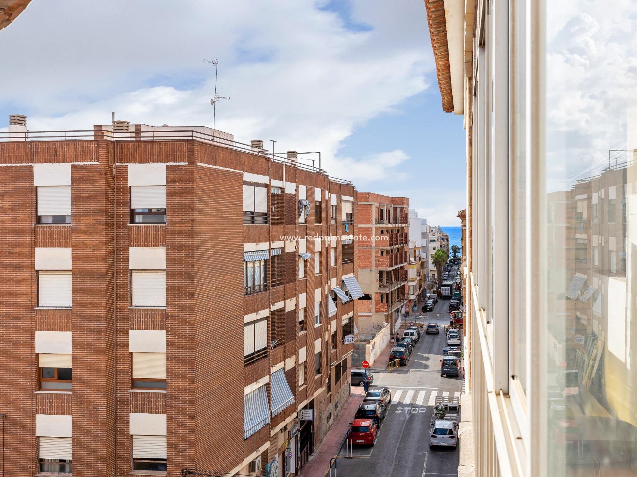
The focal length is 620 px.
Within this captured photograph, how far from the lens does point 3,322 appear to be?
21.1 meters

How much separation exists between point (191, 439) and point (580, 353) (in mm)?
20599

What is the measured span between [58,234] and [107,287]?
245cm

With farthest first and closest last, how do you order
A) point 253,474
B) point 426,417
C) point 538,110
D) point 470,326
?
point 426,417
point 253,474
point 470,326
point 538,110

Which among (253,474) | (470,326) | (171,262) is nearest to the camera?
(470,326)

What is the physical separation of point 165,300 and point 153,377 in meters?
2.66

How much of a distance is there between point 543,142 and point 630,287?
0.62 metres

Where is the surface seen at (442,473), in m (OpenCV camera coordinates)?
(5.95, 11.27, 29.41)

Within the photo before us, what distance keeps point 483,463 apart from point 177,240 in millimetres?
16584

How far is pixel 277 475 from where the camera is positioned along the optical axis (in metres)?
27.0

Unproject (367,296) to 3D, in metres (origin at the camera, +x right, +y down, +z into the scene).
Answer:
(4.90, 5.90, 62.21)

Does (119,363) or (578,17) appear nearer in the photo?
(578,17)

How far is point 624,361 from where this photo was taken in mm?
992

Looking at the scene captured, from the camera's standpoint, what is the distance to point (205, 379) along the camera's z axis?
2107cm

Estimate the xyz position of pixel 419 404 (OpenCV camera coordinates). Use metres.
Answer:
(6.85, 11.31, 41.78)

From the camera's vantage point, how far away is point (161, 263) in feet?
68.0

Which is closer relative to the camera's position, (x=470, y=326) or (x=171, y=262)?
(x=470, y=326)

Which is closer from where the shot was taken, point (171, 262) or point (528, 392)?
point (528, 392)

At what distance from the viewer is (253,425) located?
24165mm

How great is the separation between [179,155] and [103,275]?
466cm

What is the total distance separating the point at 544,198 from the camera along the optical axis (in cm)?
157

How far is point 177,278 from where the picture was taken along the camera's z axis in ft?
67.2

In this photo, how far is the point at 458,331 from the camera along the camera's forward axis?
203ft
